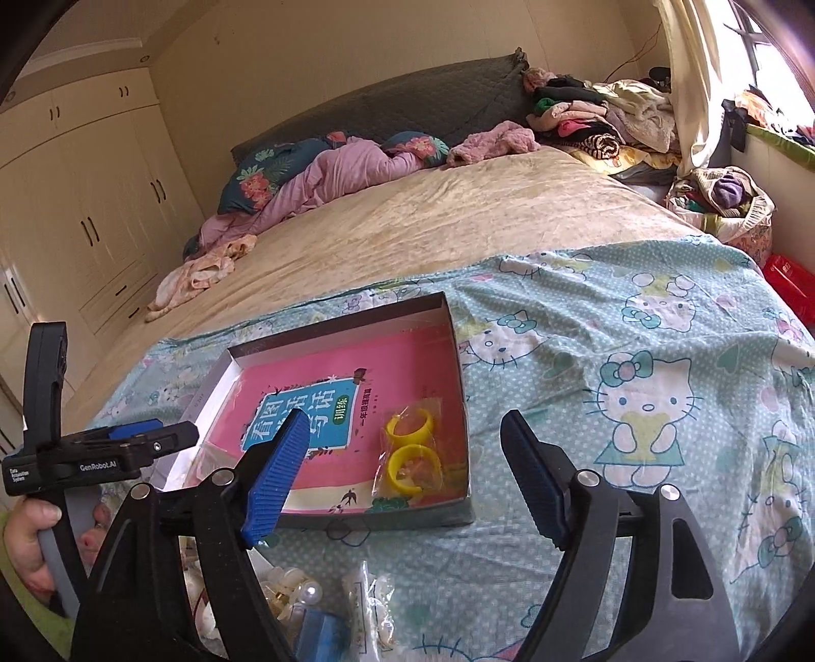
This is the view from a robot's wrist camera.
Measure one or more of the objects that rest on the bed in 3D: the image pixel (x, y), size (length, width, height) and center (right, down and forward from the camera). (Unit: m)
clear plastic packet: [410, 467]; [0.077, 0.048, 0.019]; [0.003, 0.083, 0.211] m

